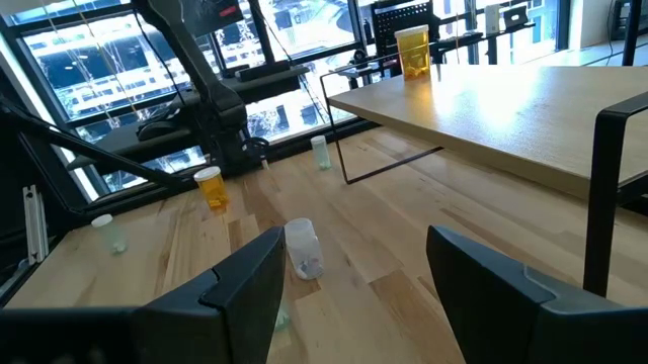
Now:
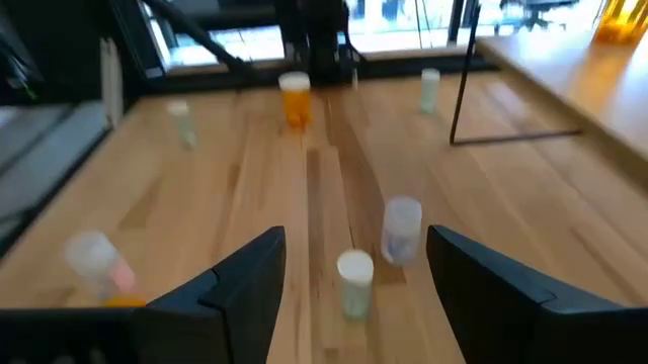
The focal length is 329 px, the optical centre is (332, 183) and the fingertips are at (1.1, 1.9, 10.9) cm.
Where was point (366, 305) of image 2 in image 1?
[287, 315]
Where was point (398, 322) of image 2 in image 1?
[316, 318]
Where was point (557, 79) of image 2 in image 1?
[393, 110]
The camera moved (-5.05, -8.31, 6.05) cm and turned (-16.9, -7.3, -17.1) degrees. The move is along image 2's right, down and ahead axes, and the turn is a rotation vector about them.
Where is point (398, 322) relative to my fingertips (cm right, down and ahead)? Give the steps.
Match in image 1: (316, 318)
Lens distortion: small
With the camera's turn undone = (316, 318) rotated by (16.9, 7.3, 17.1) degrees = (335, 211)
Disparity in y = 211 - 322 = -111 px
Pixels from centre = 211 - 183 = 28 px
Depth = (focal length × move down - pixels from centre × move ahead) / disparity = (329 × (-8.31) - 28 × 6.05) / (-111) = (-2733.99 - 169.4) / (-111) = -2903.39 / (-111) = 26.2 cm
Right of the camera = (x - centre x) × depth / focal length = (398 - 332) × 26.2 / 329 = 5.3 cm
Down from the camera = (y - centre y) × depth / focal length = (322 - 183) × 26.2 / 329 = 11.1 cm
Offset = (right, down, depth) - fingertips = (5.3, 11.1, 26.2) - (1.1, 1.9, 10.9) = (4.2, 9.2, 15.3) cm
Would the fingertips close on that exact spot? no
